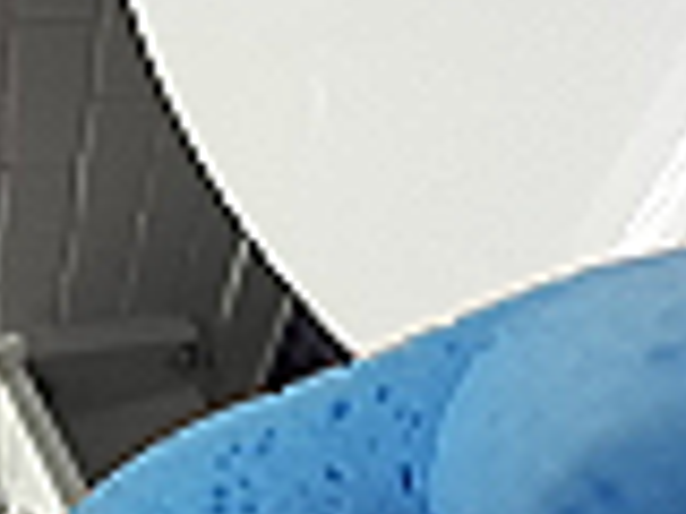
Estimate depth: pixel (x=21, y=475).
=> 0.856 metres
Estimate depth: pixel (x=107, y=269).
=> 0.921 metres
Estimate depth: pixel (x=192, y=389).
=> 1.126 metres
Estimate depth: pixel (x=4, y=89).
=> 0.705 metres
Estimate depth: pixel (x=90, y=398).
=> 1.012 metres
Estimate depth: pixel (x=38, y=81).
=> 0.716 metres
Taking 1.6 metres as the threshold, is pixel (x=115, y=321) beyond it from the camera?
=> No
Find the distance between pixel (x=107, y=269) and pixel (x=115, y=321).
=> 0.097 metres
